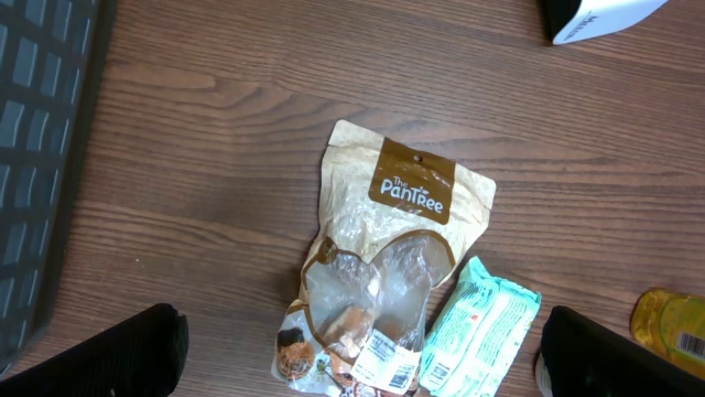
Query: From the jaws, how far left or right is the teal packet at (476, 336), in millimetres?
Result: Right by 104 millimetres
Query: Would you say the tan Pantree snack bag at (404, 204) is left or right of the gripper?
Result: Right
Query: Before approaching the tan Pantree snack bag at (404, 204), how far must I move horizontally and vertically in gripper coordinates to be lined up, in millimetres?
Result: Right by 41 millimetres / down by 57 millimetres
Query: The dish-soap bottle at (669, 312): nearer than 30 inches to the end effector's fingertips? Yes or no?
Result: Yes
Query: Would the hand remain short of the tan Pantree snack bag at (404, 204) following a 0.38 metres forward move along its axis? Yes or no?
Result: No
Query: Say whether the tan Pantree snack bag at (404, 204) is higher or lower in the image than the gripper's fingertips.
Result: Higher
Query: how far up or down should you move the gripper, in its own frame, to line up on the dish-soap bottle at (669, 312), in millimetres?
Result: Down by 154 millimetres
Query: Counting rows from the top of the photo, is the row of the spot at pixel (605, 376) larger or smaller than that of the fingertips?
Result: Larger
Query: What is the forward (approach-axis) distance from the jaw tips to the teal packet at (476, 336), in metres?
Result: Roughly 0.150 metres
